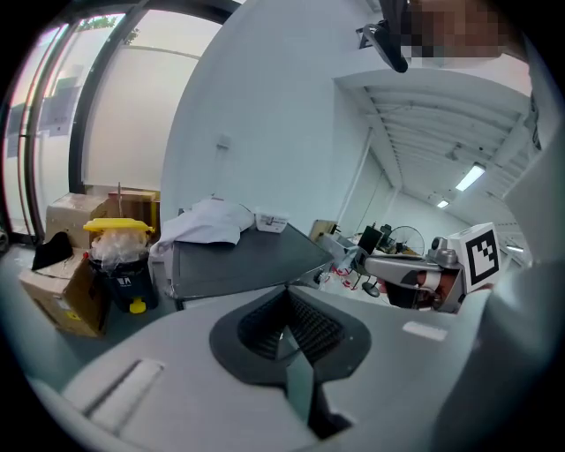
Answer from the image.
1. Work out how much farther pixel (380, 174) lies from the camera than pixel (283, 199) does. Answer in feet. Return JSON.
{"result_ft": 5.3}
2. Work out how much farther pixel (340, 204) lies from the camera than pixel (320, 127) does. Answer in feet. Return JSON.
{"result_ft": 2.8}
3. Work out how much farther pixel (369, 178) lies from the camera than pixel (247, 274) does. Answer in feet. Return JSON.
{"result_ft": 7.4}
